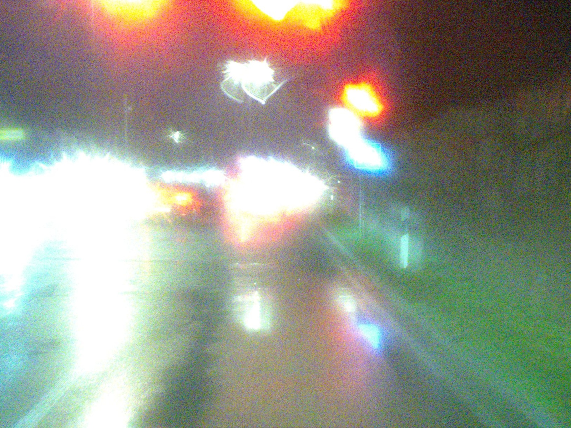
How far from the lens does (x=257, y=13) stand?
2841 centimetres

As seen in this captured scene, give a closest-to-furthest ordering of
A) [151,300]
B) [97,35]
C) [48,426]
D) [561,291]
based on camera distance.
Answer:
[48,426] → [561,291] → [151,300] → [97,35]

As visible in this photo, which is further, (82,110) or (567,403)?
(82,110)

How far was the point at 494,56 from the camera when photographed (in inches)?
1314

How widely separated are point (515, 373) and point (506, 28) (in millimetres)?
24400

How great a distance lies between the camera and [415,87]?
93.5 feet

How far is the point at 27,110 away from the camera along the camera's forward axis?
3783 centimetres

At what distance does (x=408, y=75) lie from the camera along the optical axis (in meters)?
28.5

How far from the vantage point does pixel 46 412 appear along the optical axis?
805 centimetres

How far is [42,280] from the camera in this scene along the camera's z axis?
125ft

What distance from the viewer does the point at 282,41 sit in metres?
28.5

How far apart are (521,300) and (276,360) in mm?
3726

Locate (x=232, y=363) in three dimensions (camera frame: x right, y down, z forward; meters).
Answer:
(-0.44, 1.25, 10.29)

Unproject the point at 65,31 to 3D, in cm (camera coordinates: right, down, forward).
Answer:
(-682, -564, 3781)

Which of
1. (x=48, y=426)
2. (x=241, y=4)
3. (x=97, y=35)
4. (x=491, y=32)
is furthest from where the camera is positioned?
(x=97, y=35)

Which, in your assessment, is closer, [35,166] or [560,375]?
[560,375]

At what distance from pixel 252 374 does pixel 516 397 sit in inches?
83.1

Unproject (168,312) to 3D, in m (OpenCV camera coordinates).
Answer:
(-1.36, 1.14, 14.23)

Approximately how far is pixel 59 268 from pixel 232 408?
30413mm

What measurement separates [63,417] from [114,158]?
1222 inches

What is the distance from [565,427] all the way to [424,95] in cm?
2143

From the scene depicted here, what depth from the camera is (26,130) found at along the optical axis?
3789 cm

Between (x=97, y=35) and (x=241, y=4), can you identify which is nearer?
(x=241, y=4)
